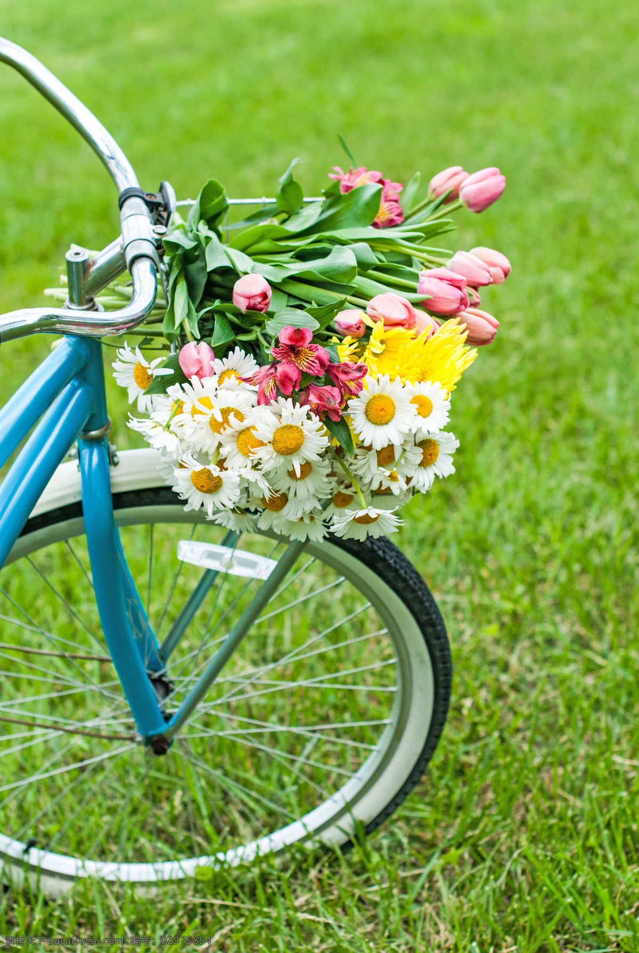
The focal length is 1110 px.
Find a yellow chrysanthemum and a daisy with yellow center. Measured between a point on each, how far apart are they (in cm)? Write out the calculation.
Yellow chrysanthemum: pixel (420, 355), depth ≈ 157.4 cm
Daisy with yellow center: pixel (382, 413), depth ≈ 153.1 cm
Difference across the image ≈ 10.3 cm
Depth difference = 157.4 - 153.1 = 4.3 cm
Straight-line distance = sqrt(difference across the image^2 + depth difference^2) = sqrt(10.3^2 + 4.3^2) = 11.2 cm
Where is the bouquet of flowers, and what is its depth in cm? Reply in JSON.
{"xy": [313, 351], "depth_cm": 149.2}
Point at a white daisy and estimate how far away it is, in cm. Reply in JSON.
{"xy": [291, 437], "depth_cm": 150.3}
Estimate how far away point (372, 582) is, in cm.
202.6
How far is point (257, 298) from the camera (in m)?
1.567
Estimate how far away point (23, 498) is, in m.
1.767
